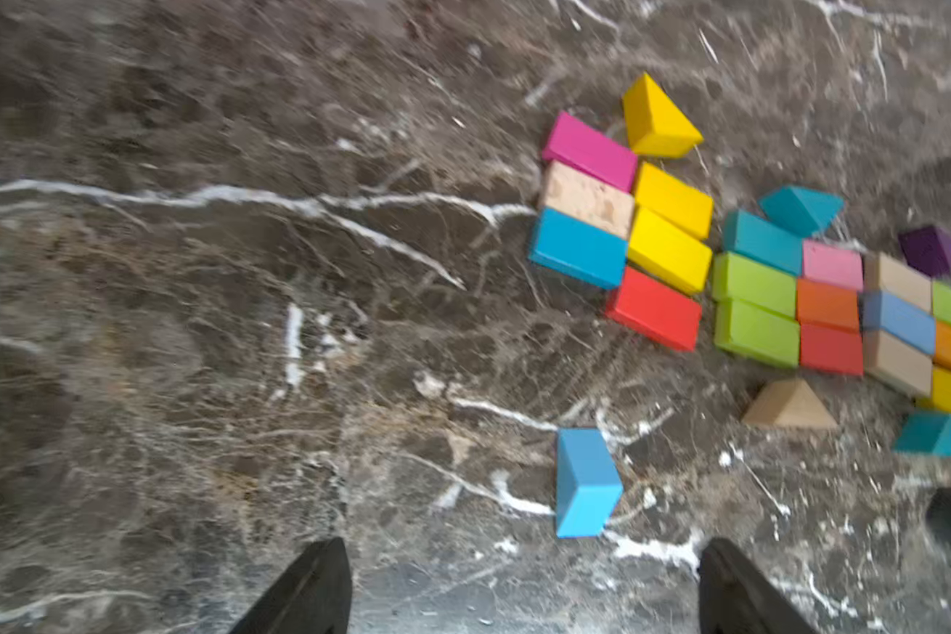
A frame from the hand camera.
fingertip-to-pink block at (x=580, y=147) distance: 26.1 cm
finger-to-small blue block at (x=590, y=482) gap: 17.6 cm
